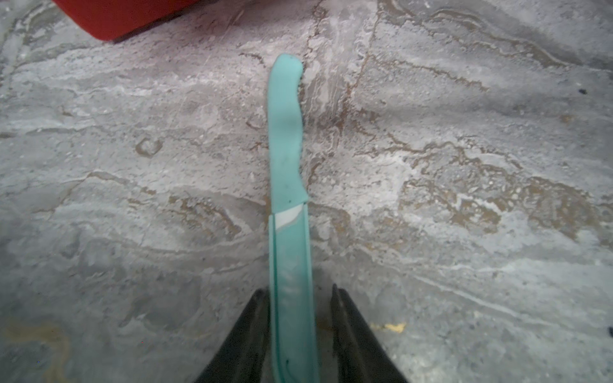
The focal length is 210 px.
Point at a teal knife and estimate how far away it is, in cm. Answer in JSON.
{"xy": [292, 306], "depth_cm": 9.4}
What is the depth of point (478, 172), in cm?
11.2
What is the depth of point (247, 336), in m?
0.067
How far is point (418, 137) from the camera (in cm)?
11.7
